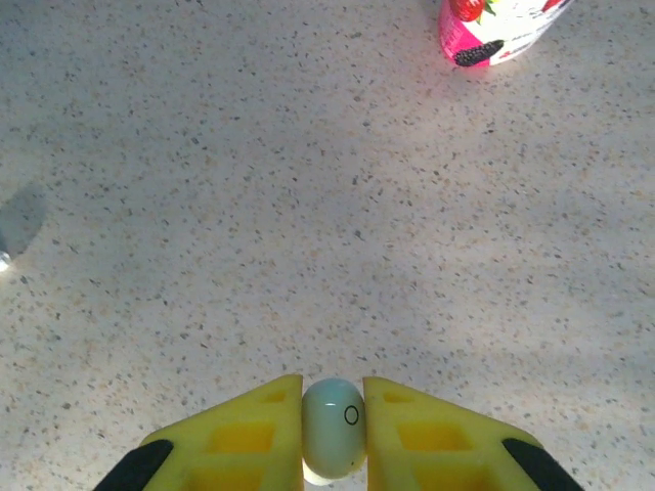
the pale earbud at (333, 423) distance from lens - 8.4 centimeters
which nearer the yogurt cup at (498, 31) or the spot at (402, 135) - the yogurt cup at (498, 31)
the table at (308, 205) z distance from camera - 23.1 centimeters
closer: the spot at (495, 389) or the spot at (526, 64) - the spot at (495, 389)
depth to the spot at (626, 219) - 22.9 centimeters
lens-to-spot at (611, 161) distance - 23.6 centimeters
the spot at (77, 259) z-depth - 22.5 centimeters
